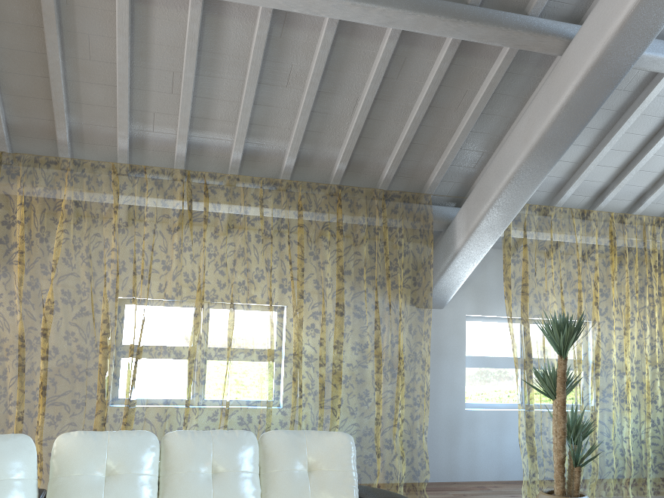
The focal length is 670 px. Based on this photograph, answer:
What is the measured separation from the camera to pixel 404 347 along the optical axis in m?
10.9

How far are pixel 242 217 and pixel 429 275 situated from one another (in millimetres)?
3328

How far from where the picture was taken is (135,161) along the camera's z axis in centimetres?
530

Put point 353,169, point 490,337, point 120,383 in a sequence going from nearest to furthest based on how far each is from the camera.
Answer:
point 353,169 < point 490,337 < point 120,383

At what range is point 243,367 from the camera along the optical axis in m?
10.7

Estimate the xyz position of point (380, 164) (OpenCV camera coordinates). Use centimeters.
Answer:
(40, -70, 558)

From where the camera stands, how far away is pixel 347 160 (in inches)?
213

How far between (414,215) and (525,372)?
7.00 metres

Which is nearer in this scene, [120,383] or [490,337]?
[490,337]

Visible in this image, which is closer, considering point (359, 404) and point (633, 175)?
point (633, 175)

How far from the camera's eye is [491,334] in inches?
269

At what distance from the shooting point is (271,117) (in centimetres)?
503

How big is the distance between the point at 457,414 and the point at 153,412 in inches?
220

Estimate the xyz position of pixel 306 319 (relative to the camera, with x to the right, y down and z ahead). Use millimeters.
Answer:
(-422, 1156, 11001)

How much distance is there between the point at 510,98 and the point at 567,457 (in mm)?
7427

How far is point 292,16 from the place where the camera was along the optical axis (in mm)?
4308

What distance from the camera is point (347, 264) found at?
37.4 ft

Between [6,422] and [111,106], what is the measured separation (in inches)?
290

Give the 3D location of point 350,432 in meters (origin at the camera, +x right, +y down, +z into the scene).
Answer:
(0.30, 2.92, 10.62)

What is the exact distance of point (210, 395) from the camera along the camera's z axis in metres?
10.6

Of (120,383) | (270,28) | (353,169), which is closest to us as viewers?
(270,28)

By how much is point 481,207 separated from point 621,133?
1305 millimetres

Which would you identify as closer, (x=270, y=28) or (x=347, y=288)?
(x=270, y=28)
